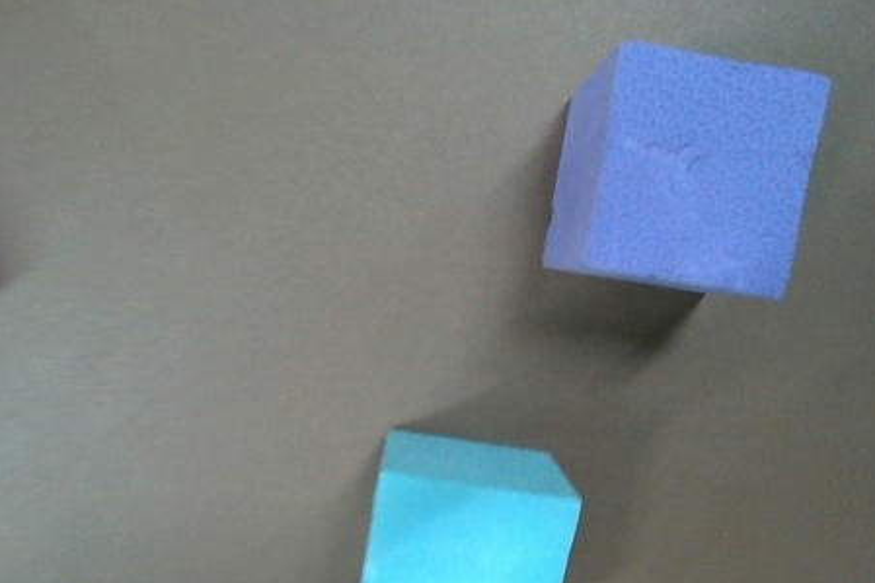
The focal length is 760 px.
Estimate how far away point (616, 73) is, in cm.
19.2
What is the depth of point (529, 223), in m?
0.256
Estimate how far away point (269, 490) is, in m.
0.270
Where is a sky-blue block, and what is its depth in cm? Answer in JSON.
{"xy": [476, 521], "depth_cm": 21.5}
